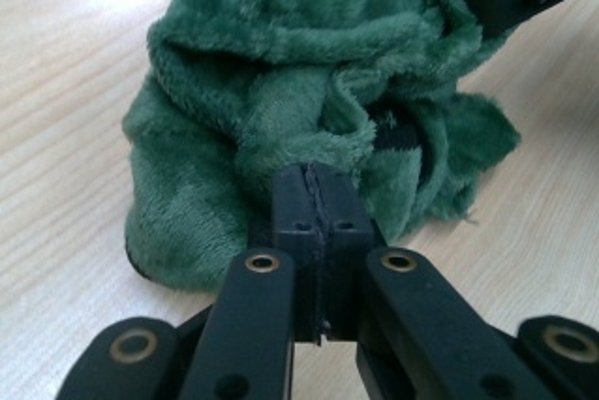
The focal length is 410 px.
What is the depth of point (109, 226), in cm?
16.2
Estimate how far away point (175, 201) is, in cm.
13.1
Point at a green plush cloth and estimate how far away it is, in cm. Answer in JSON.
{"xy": [308, 98], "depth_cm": 13.4}
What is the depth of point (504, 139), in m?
0.171
